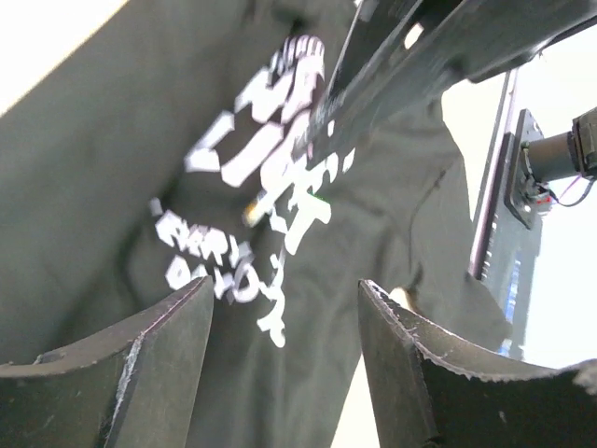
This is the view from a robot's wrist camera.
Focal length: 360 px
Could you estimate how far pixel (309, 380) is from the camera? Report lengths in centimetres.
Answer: about 23.3cm
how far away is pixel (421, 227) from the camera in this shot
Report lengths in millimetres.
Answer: about 346mm
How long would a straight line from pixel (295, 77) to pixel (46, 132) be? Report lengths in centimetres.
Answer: about 16.3cm
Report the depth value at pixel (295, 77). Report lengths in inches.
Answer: about 10.5in
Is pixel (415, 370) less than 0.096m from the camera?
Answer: yes
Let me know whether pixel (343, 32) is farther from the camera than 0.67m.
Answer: no
